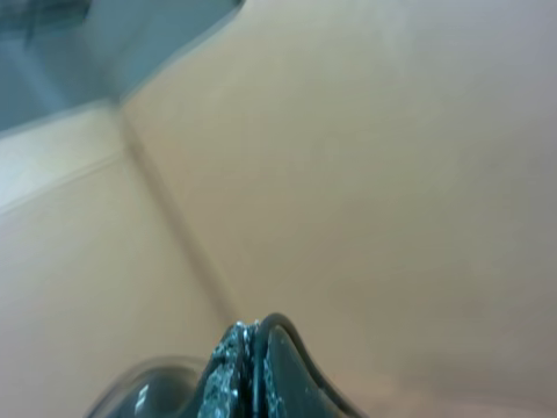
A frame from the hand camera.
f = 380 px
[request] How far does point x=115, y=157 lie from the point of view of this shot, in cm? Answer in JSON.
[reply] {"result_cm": 94.3}
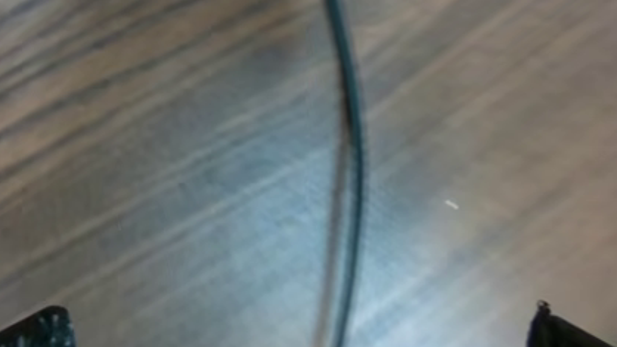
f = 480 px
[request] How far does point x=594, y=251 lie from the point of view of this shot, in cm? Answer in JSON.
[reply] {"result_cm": 21.1}
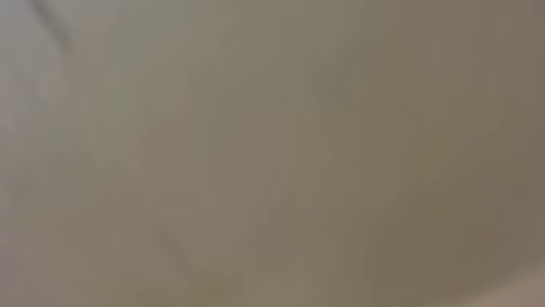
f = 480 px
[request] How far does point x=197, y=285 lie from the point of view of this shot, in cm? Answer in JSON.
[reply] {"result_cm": 55.4}
